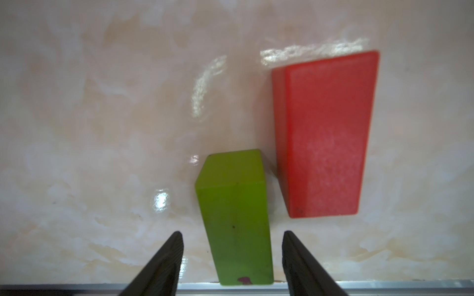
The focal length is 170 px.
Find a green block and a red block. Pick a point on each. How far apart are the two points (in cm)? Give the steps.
Green block: pixel (231, 188), depth ≈ 6.7 cm
Red block: pixel (323, 91), depth ≈ 5.5 cm
Difference across the image ≈ 4.5 cm
Depth difference = 6.7 - 5.5 = 1.2 cm
Straight-line distance = √(difference across the image² + depth difference²) = √(4.5² + 1.2²) = 4.7 cm
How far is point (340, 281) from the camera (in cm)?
13.0
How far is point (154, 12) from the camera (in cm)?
7.3
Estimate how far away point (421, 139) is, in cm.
8.6
